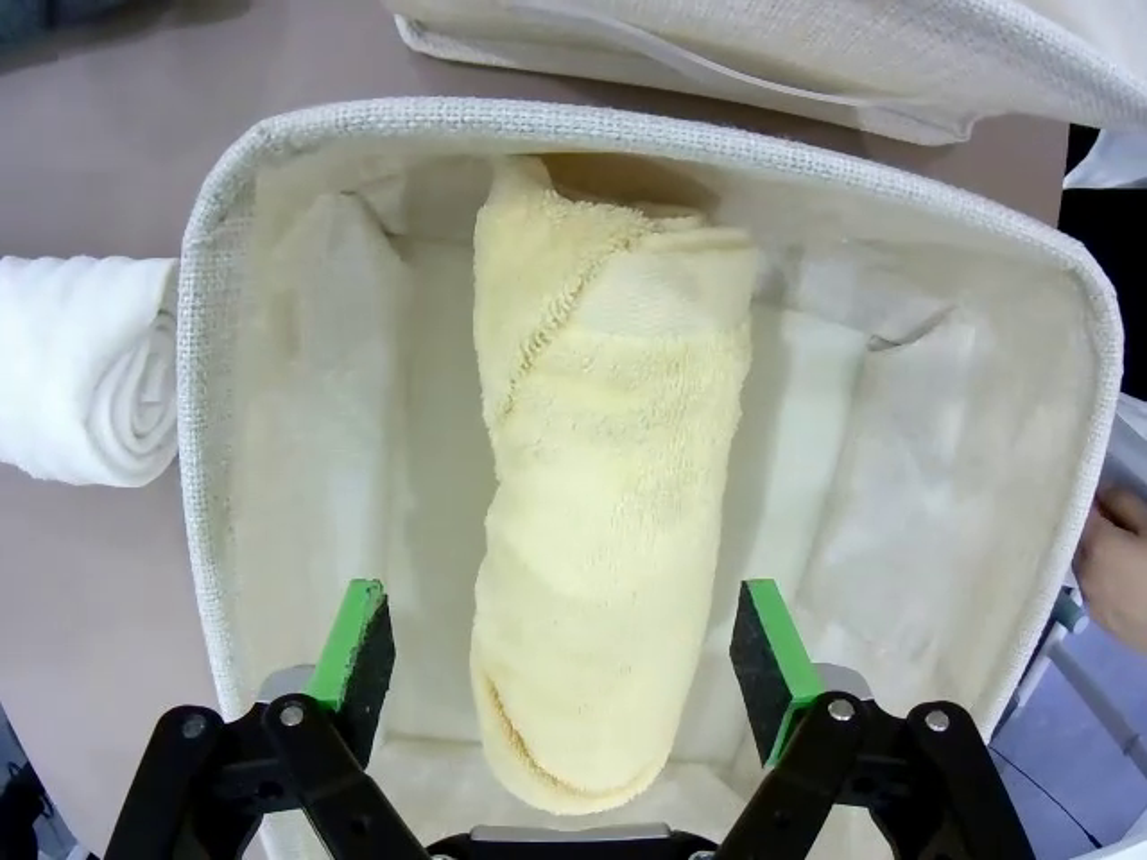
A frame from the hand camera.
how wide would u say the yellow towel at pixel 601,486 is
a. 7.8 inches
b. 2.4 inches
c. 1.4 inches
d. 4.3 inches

b

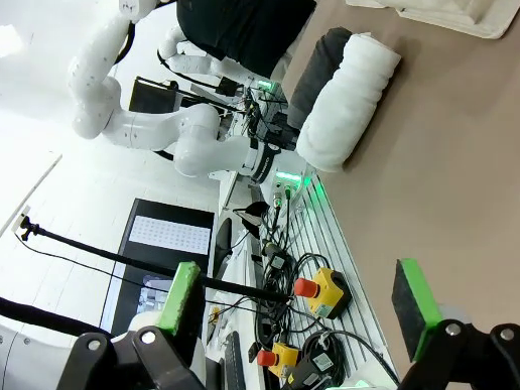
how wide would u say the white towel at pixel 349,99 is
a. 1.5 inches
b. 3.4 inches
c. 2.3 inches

b

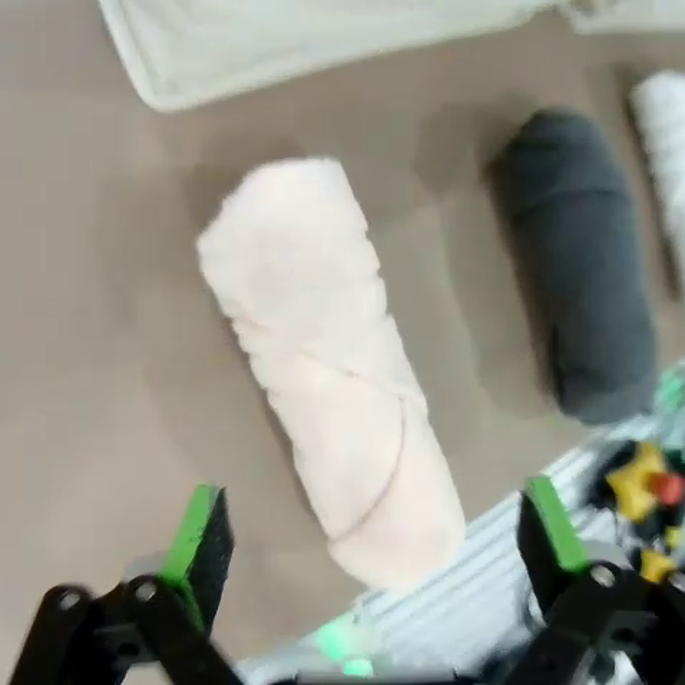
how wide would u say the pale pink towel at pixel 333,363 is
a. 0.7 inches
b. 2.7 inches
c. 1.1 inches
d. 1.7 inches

b

